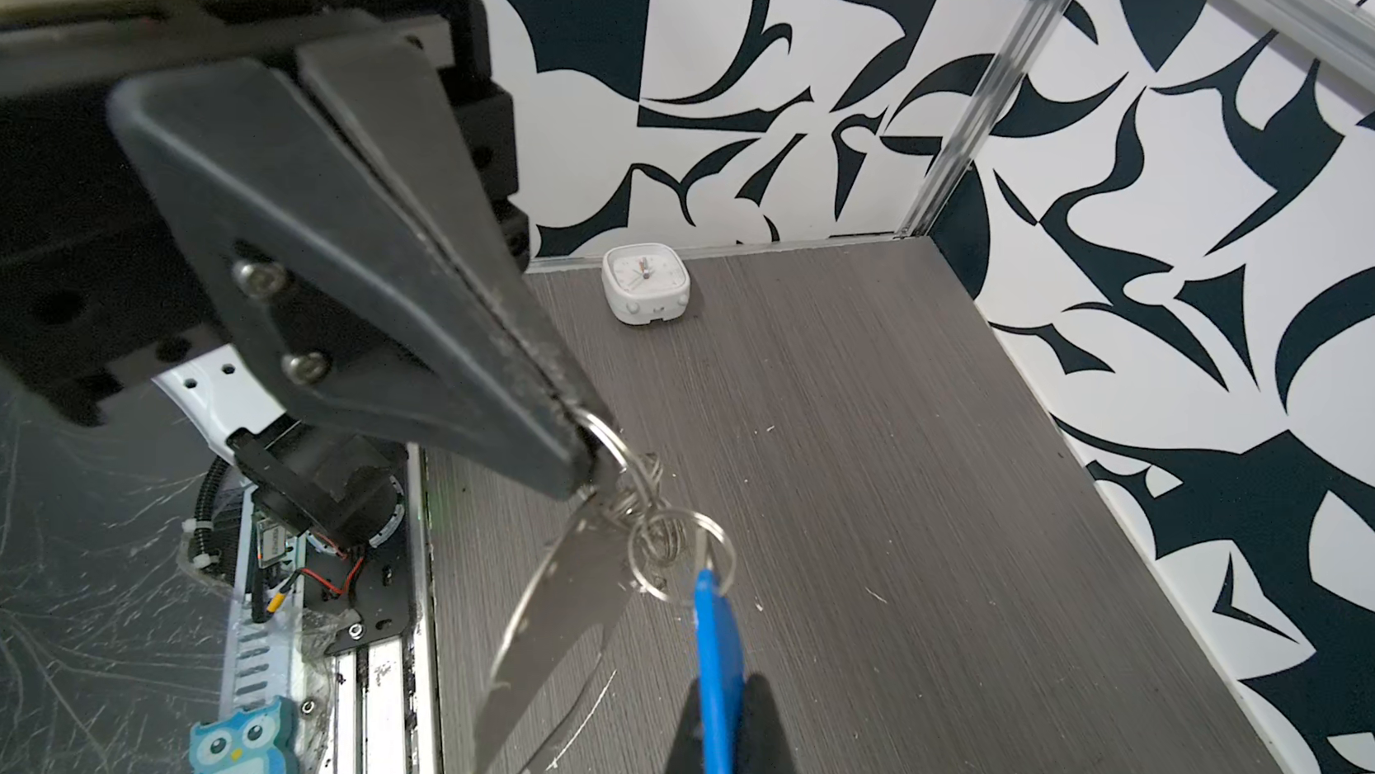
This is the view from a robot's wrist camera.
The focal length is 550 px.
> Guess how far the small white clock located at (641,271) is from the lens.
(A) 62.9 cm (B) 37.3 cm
A
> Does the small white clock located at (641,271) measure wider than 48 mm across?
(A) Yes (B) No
A
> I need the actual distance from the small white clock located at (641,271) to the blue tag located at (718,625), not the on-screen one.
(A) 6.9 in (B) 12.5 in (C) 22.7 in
C
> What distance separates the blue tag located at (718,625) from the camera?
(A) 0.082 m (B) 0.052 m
A
